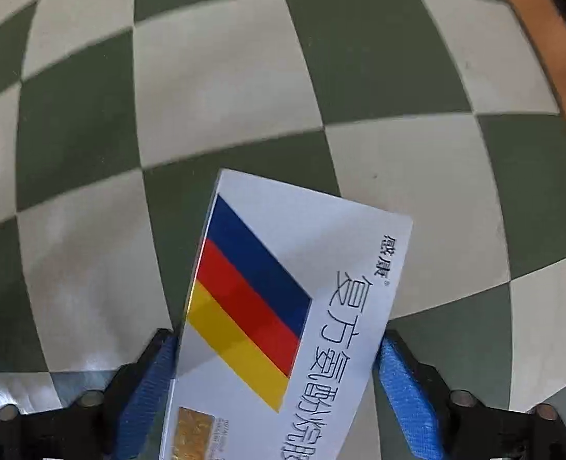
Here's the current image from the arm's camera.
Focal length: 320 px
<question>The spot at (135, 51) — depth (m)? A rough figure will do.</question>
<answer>About 0.14 metres.</answer>
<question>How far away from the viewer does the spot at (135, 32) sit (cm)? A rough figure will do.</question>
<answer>Its depth is about 14 centimetres.</answer>
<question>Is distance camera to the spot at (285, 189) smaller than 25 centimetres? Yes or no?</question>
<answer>Yes.</answer>
